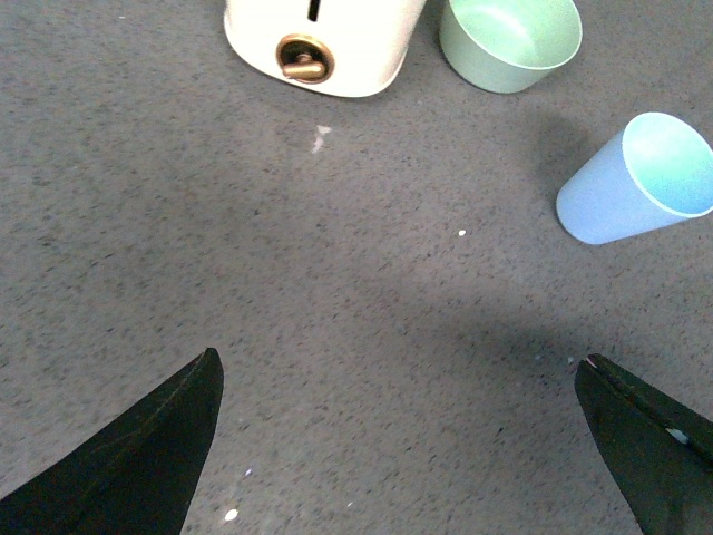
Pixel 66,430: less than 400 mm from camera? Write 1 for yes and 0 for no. 1
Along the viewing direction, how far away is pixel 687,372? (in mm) 335 mm from the camera.
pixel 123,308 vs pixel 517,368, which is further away Pixel 517,368, I'd say.
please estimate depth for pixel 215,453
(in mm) It's 244 mm away.
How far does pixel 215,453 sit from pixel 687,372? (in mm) Best guess: 343 mm.
